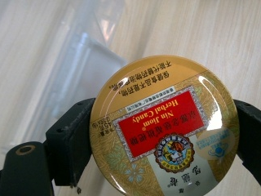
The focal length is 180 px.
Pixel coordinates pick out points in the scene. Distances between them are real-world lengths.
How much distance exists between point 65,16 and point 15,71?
3.72 inches

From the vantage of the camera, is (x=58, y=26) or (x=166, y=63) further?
(x=58, y=26)

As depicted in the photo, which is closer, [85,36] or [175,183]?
[175,183]

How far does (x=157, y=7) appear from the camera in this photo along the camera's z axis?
0.786 ft

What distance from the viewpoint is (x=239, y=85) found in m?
0.215

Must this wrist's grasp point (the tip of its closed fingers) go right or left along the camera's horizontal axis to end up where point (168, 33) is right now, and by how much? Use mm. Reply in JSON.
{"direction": "right", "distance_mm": 31}

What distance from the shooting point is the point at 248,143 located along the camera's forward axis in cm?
7.6

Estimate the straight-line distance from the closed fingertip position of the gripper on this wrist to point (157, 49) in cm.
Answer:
13.7

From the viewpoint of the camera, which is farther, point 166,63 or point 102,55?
point 102,55

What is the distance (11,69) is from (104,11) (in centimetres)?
14.0

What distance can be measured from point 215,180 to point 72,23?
0.793 feet

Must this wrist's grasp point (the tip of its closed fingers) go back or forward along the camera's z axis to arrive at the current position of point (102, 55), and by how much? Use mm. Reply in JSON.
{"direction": "forward", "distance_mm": 119}

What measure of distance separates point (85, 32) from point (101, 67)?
5.4cm

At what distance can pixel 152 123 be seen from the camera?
76 mm

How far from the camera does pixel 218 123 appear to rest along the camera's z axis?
0.245 ft

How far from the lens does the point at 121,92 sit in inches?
3.05

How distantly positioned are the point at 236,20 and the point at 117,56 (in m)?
0.171

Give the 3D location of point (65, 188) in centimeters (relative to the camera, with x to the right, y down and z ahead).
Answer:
(-7.4, 10.2, 20.5)

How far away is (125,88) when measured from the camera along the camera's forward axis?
0.254 ft

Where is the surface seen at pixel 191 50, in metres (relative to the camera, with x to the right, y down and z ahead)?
(0.080, -0.063, 0.226)

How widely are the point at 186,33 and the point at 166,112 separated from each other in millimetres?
190

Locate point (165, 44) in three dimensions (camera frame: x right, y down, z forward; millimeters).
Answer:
(46, -70, 229)

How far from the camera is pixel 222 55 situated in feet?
0.732

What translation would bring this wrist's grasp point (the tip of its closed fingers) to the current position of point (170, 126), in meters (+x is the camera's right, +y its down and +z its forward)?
(-0.002, 0.006, -0.036)

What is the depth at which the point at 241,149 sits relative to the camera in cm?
8.1
